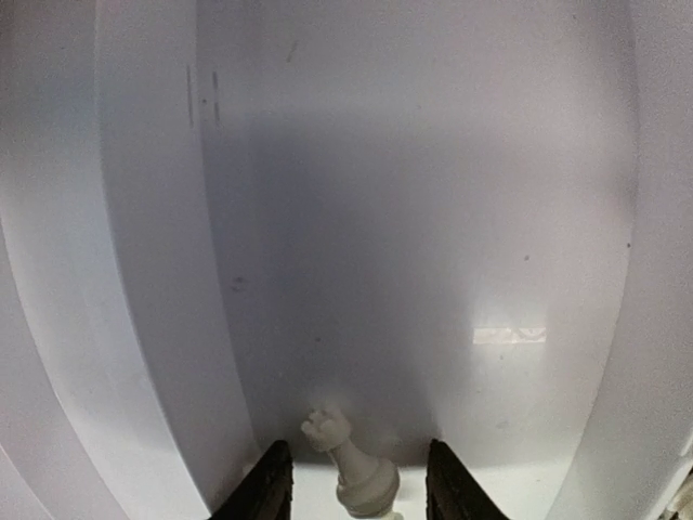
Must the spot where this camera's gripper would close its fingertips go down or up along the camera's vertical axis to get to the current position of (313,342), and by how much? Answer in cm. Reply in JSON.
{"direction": "up", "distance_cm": 3.6}

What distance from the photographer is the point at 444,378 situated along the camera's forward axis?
0.084 meters

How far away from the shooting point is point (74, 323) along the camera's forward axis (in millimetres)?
86

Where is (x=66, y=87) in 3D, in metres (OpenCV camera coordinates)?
(-0.075, -0.047, 0.065)

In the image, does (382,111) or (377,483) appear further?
(377,483)

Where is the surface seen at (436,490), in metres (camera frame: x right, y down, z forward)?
(0.020, 0.056, 0.080)

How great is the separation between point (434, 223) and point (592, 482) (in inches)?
3.60

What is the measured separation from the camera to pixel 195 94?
0.066m

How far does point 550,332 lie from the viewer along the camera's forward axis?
0.080 meters

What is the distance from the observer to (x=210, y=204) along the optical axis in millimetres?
74

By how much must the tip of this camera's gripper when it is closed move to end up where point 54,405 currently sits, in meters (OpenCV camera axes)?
(-0.110, -0.004, 0.001)

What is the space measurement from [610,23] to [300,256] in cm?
9.0

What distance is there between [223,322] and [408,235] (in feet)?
0.153

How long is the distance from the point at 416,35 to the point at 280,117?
3.2 centimetres

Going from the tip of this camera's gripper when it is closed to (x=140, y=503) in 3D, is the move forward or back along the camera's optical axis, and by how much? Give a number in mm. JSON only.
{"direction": "forward", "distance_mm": 18}

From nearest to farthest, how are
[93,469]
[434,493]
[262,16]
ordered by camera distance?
[262,16] → [434,493] → [93,469]

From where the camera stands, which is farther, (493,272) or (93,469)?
(93,469)

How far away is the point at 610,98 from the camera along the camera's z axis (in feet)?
0.202

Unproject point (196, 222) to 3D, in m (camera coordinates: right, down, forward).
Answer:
(-0.033, -0.010, 0.070)

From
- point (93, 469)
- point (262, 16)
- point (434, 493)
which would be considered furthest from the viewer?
point (93, 469)

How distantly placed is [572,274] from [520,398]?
0.035 m

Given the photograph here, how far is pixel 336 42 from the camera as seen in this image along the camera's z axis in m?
0.062

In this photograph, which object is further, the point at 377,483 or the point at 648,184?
the point at 377,483

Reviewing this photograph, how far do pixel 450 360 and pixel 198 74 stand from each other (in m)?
0.086

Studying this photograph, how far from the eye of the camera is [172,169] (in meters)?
0.061

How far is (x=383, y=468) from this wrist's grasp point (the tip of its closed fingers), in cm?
0.7

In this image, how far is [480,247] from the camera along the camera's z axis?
0.243 ft
